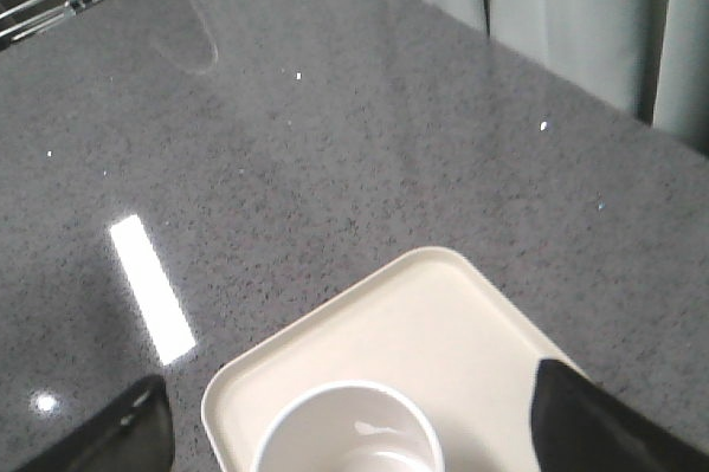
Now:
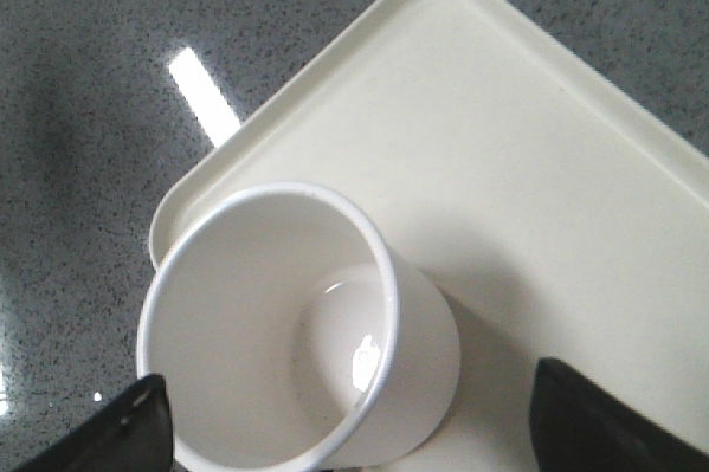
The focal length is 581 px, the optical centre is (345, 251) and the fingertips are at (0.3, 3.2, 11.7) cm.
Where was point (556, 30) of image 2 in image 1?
[515, 301]
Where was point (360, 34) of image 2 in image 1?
[378, 279]
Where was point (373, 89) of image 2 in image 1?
[389, 317]
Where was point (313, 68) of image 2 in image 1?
[342, 298]
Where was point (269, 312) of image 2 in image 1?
out of view
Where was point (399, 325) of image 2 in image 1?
out of view
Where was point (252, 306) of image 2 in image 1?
[305, 467]
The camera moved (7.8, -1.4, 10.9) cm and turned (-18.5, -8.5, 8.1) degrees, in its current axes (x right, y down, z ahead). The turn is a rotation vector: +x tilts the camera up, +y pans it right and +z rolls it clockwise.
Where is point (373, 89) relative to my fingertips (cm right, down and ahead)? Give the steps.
Match in image 1: (389, 317)
Lens distortion: small
Without the rotation = (389, 317) rotated by (18.5, 8.5, -8.1) degrees = (475, 113)
Disparity in x = 475 - 373 = 102 px
Pixels from centre = 475 - 345 = 130 px
Depth = (focal length * move right - pixels from centre * move ahead) / disparity = (581 * 7.8 - 130 * 10.9) / 102 = (4531.8 - 1417) / 102 = 3114.8 / 102 = 30.5 cm
Right of the camera = (x - centre x) * depth / focal length = (373 - 345) * 30.5 / 581 = 1.5 cm
Down from the camera = (y - centre y) * depth / focal length = (89 - 251) * 30.5 / 581 = -8.5 cm
From the fingertips = (right, down, depth) - fingertips = (1.5, -8.5, 30.5) - (0.3, 3.2, 11.7) = (1.2, -11.7, 18.8) cm
Between the fingers? no
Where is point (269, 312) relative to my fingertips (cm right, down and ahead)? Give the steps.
Match in image 1: out of view, so can't triangulate
Depth ~ 25.3 cm
Right of the camera = (x - centre x) * depth / focal length = (269 - 345) * 25.3 / 581 = -3.3 cm
Down from the camera = (y - centre y) * depth / focal length = (312 - 251) * 25.3 / 581 = 2.7 cm
From the fingertips = (right, down, depth) - fingertips = (-3.3, 2.7, 25.3) - (0.3, 3.2, 11.7) = (-3.6, -0.5, 13.6) cm
Between the fingers? no
